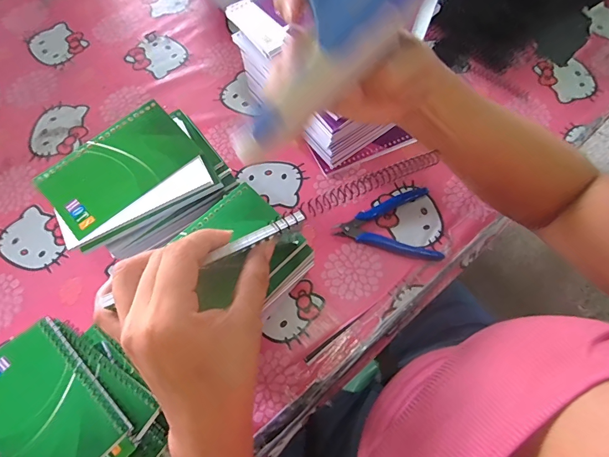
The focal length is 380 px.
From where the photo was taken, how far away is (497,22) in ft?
1.77

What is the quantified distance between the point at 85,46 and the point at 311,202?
0.43 m

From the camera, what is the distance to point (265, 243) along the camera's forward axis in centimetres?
24.8

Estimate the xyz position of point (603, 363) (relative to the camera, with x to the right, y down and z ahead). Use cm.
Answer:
(15.8, 7.1, 20.2)

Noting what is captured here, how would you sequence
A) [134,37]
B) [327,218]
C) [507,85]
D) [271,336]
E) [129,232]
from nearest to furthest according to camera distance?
1. [129,232]
2. [271,336]
3. [327,218]
4. [507,85]
5. [134,37]

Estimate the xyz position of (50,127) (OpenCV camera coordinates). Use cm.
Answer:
(-33.8, -13.3, 51.2)

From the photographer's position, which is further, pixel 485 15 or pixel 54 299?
pixel 485 15

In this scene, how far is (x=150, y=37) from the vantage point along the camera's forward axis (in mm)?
576

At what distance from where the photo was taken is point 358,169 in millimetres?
476

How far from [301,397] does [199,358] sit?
210mm

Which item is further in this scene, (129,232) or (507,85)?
(507,85)

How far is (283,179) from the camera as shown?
475mm

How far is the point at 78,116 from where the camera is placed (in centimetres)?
51.9

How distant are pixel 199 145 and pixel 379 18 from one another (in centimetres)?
25.1

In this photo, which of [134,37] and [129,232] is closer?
[129,232]

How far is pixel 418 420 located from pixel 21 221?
1.571 ft

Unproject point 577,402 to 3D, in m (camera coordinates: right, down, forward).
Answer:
(0.139, 0.089, 0.196)

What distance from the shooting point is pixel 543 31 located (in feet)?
1.80

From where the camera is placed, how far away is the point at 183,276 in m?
0.20

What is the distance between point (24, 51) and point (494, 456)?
0.73m

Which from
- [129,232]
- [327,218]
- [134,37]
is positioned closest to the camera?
[129,232]

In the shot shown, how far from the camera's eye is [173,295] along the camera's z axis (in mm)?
196

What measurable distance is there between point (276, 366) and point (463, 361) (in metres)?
0.19
